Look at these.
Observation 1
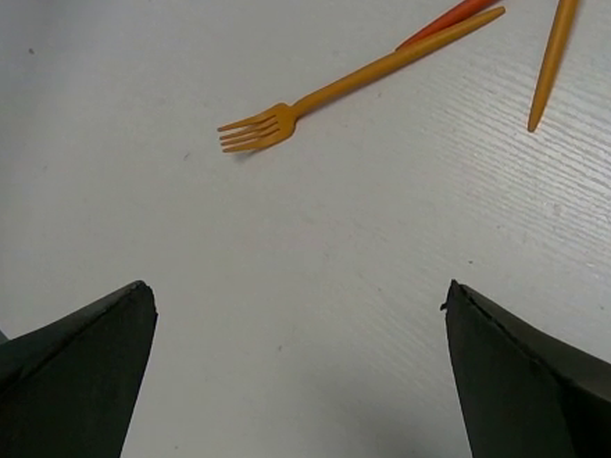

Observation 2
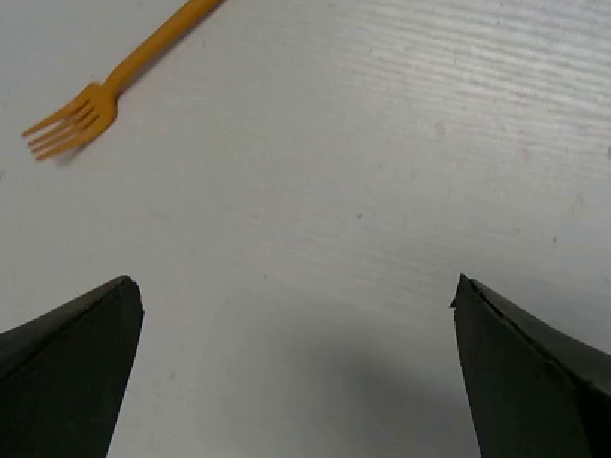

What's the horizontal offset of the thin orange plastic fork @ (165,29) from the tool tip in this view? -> Left 2.6 in
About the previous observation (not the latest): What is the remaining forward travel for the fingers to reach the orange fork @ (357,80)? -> 7.3 in
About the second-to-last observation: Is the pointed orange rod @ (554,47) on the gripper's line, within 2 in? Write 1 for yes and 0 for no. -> 0
